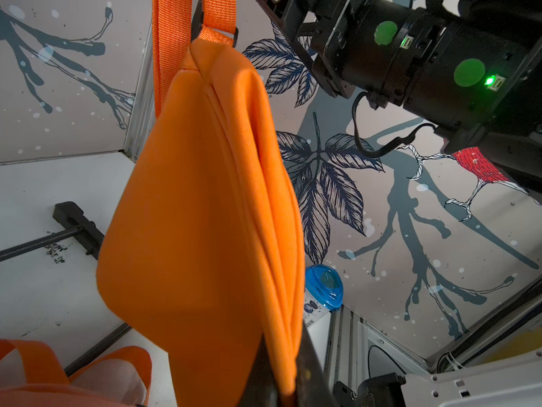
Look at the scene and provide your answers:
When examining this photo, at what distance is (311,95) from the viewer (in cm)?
47.4

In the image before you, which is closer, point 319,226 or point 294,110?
point 294,110

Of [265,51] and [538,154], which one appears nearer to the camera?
[538,154]

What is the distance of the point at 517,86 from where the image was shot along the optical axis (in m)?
0.128

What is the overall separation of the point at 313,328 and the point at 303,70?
1.706ft

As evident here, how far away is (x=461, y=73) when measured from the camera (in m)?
0.130

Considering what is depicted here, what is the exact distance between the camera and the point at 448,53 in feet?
0.433

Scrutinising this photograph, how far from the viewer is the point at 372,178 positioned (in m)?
0.481

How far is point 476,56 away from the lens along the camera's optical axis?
12.5cm

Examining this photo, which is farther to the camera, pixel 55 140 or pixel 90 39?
pixel 55 140

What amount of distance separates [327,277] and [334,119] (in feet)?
1.022

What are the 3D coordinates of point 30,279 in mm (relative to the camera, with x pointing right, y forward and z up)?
(-334, 338, -100)

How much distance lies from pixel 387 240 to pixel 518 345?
1.120 feet

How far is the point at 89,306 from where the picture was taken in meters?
0.347

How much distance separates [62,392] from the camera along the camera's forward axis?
221 mm

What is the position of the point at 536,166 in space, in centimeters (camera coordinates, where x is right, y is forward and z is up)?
(16.3, 13.0, 2.1)

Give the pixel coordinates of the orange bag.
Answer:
(199, 228)

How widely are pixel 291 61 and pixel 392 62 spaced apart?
0.374 metres
